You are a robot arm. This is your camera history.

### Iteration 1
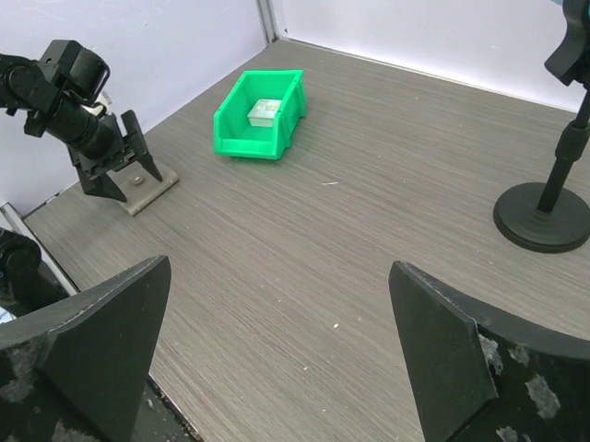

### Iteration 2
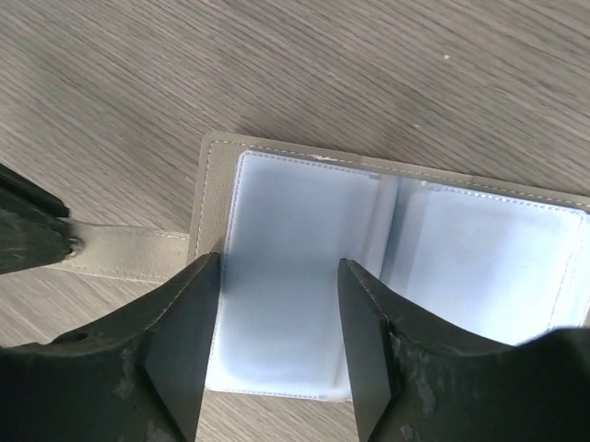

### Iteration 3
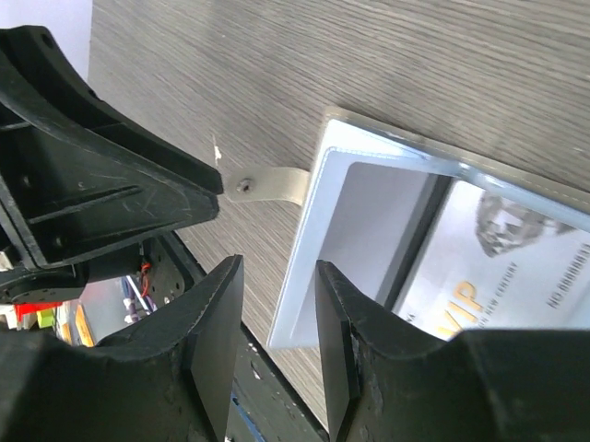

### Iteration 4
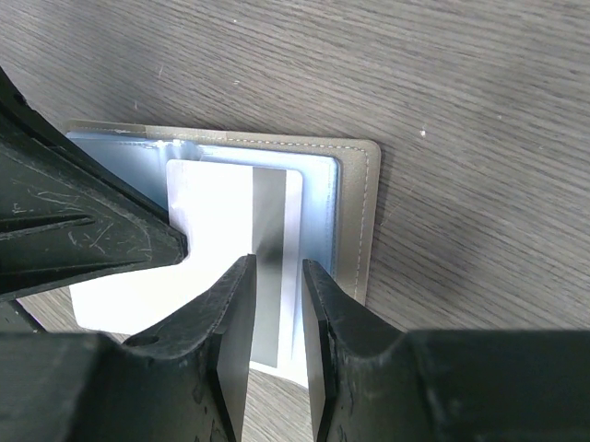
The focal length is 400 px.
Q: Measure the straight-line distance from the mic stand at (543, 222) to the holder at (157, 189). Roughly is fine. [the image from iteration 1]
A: 58 cm
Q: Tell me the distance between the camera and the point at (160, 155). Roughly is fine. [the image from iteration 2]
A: 18 cm
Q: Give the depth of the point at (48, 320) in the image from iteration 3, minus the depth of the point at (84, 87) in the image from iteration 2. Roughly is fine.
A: 69 cm
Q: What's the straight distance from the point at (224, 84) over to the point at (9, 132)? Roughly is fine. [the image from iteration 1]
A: 43 cm
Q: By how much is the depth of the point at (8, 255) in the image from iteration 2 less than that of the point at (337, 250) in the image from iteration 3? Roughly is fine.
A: 5 cm
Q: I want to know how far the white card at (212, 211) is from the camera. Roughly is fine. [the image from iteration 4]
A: 16 cm
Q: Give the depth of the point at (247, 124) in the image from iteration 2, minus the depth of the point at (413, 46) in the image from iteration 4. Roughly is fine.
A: 4 cm
